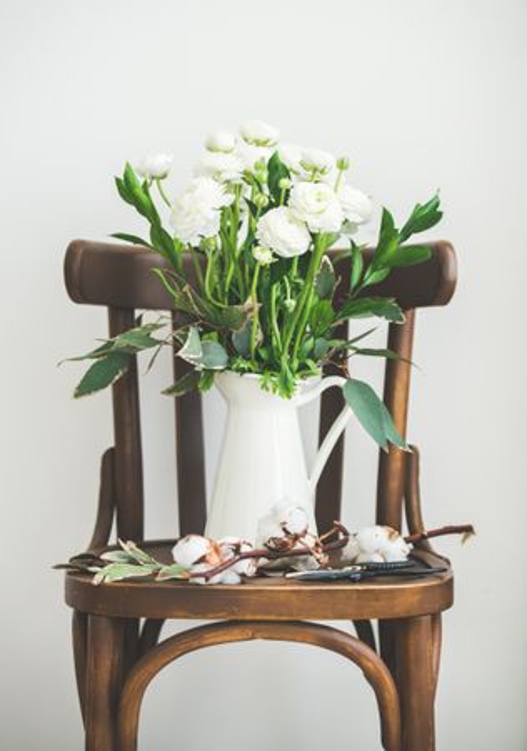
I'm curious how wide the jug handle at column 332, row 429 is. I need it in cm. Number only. 6
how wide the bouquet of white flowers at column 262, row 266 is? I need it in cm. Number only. 32
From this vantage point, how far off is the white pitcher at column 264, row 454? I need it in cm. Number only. 182
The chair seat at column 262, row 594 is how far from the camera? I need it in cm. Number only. 163
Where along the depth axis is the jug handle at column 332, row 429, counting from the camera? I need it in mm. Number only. 1877
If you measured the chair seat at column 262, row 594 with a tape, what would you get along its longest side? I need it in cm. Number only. 38
